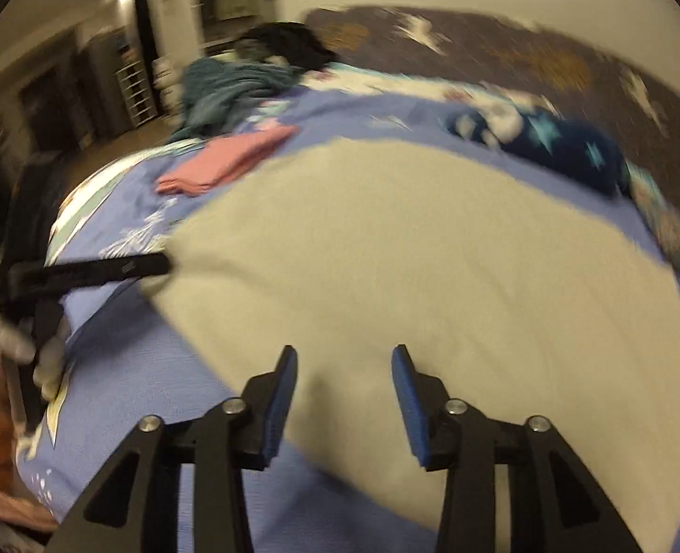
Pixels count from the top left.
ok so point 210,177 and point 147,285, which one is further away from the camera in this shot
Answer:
Depth comparison of point 210,177 and point 147,285: the farther is point 210,177.
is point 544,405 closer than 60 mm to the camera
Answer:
No.
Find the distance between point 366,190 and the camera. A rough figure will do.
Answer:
The distance between the lens and point 366,190 is 237 mm.
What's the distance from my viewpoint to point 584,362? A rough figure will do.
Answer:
The depth of point 584,362 is 122 mm.
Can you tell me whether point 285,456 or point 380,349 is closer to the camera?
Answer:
The nearer to the camera, of point 285,456 and point 380,349, is point 285,456.
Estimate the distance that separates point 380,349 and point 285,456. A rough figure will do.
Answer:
Taking depth into account, point 380,349 and point 285,456 are 71 mm apart.
